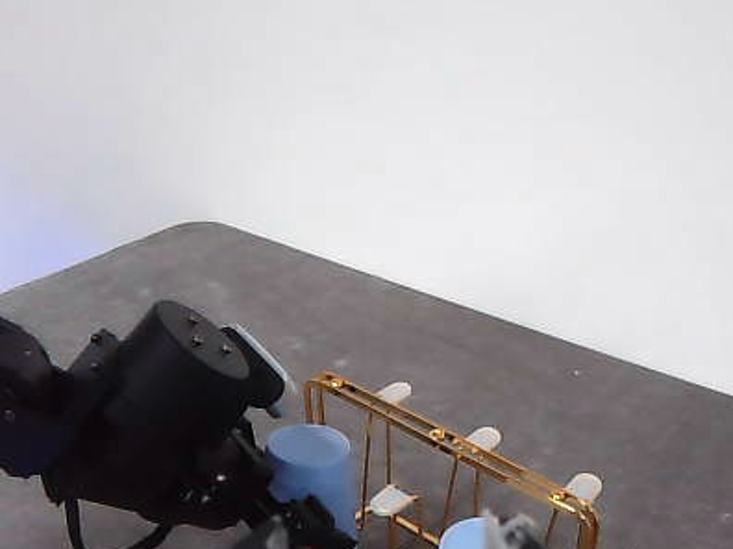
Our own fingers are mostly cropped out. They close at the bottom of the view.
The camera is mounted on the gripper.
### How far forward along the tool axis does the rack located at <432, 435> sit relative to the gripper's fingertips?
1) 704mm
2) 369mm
2)

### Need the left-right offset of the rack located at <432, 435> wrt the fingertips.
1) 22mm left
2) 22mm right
2)

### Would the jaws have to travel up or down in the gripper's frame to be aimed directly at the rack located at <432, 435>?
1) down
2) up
1)

